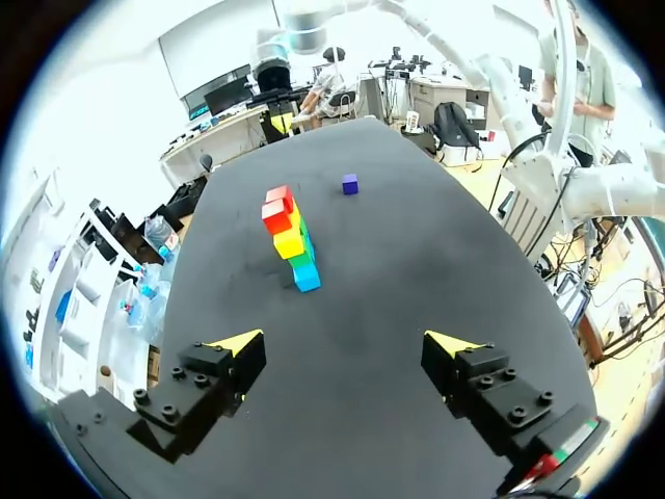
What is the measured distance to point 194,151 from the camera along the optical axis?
2.498 m

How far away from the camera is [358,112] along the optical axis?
2.652 meters

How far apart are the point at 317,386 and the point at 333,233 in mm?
250

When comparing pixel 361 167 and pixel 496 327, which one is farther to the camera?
pixel 361 167

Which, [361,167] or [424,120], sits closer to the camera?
[361,167]

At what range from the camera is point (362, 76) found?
1.956 m

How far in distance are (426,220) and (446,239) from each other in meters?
0.053

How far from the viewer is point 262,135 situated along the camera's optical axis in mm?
2758

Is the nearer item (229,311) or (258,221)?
(229,311)

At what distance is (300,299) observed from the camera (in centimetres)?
31.2

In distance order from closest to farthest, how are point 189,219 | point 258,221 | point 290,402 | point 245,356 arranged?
1. point 245,356
2. point 290,402
3. point 258,221
4. point 189,219

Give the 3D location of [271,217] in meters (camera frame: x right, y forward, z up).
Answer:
(-0.086, 0.255, 0.044)

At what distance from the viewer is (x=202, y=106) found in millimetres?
2225

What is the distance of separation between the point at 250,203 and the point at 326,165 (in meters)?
0.218

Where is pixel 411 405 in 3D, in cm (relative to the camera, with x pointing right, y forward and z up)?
(7.9, 19.6, -17.3)

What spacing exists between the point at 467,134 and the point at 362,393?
2078mm

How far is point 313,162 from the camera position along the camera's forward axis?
57.1 centimetres

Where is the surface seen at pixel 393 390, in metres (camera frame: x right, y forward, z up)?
(0.059, 0.213, -0.157)

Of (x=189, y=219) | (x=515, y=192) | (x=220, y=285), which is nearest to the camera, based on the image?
(x=220, y=285)

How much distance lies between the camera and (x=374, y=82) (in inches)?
83.88

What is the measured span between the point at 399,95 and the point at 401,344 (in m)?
2.749

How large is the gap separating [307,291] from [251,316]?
9.6 centimetres

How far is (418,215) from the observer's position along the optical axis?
0.375m
